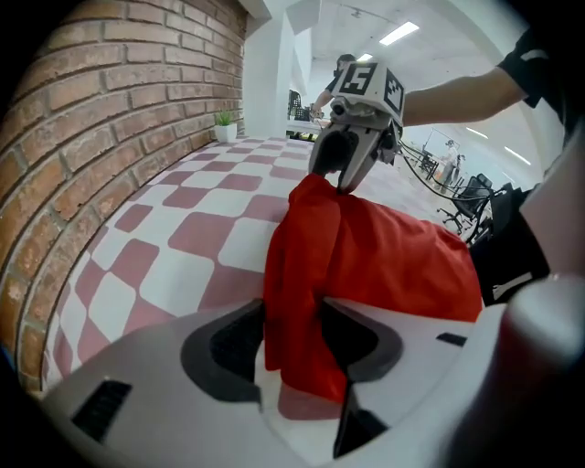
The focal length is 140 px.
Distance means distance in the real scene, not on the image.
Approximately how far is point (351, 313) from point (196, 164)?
1.477ft

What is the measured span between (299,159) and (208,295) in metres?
0.41

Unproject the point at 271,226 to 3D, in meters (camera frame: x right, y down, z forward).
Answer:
(-0.033, -0.011, 0.195)

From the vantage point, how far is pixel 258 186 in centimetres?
25.9

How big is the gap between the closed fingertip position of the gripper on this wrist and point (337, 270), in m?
0.05

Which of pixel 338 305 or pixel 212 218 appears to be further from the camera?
pixel 212 218

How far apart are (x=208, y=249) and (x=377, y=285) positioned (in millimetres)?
203

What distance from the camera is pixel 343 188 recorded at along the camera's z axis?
0.17 m

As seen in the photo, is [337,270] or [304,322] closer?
[304,322]

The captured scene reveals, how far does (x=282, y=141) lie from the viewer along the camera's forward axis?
1.715 feet

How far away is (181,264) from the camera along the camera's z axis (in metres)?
0.14

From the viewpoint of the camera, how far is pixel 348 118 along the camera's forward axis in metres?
0.16

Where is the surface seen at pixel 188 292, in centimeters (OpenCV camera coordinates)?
(-11.1, 6.3, 11.8)

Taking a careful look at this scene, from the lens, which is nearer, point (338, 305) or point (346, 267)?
point (338, 305)

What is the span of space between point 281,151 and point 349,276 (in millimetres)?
446

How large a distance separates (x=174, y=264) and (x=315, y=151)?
0.26 meters

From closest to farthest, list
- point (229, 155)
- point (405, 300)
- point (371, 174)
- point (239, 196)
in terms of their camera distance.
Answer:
point (405, 300) < point (239, 196) < point (229, 155) < point (371, 174)

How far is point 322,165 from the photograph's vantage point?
21.3 cm

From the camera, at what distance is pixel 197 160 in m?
0.33

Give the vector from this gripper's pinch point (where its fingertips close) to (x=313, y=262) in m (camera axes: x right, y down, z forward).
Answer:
(0.010, -0.026, 0.015)

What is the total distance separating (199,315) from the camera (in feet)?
0.22

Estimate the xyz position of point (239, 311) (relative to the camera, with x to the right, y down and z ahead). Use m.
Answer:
(-0.038, 0.053, 0.084)

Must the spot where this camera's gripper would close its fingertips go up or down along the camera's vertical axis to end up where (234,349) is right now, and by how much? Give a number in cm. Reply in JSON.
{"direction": "down", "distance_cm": 1.8}

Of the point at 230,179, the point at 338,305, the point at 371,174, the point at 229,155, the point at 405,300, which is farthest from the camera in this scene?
the point at 371,174

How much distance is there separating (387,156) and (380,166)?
14.90 inches

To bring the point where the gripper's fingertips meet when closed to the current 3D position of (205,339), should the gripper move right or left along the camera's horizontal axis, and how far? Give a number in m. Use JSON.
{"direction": "left", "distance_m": 0.048}

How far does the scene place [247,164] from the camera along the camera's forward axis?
32.4cm
